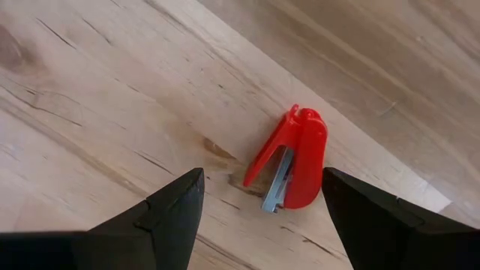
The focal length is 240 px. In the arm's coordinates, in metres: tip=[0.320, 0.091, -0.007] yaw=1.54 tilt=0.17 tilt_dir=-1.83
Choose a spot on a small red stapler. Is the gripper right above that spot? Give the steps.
Small red stapler: at (295, 162)
Where the gripper would land: (267, 171)
Error right in the image ≈ 0.013 m
Error up in the image ≈ 0.007 m
Image right, in the arm's axes = (cos(yaw), sin(yaw)) = (cos(1.54), sin(1.54)) = (0.031, 1.000)
Image up, in the arm's axes = (-sin(yaw), cos(yaw)) = (-1.000, 0.031)
Move = error right × image right + error up × image up = 0.013 × (0.031, 1.000) + 0.007 × (-1.000, 0.031) = (-0.007, 0.013) m
Goal = tip + move = (0.320, 0.091) + (-0.007, 0.013) = (0.313, 0.104) m
Distance to move = √((-0.007)² + 0.013²) = 0.015 m
Lined up (within 0.02 m)? 0.015 < 0.02, so yes
